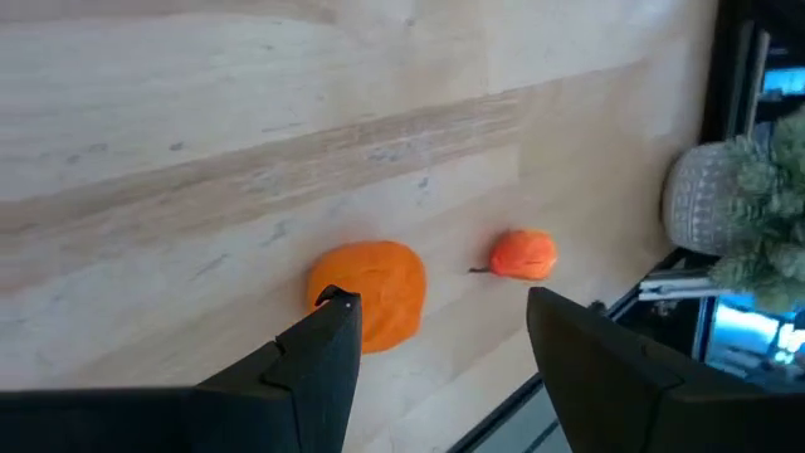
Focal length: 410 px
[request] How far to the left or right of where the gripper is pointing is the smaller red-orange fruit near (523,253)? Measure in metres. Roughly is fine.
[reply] right by 0.05 metres
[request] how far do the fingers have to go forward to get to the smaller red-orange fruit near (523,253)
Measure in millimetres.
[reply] 89 millimetres
